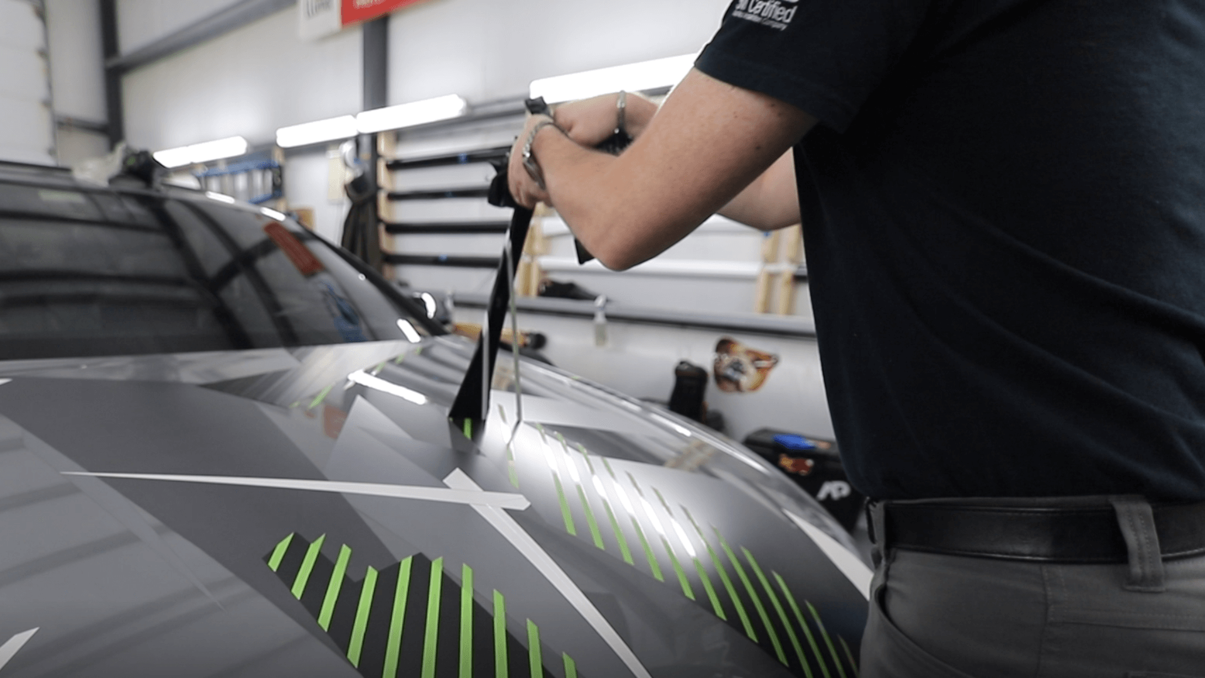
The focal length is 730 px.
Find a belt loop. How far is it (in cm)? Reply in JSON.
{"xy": [1140, 543], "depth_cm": 45.9}
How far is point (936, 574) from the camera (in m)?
0.516
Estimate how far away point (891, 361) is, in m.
0.510
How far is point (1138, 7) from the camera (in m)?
0.443
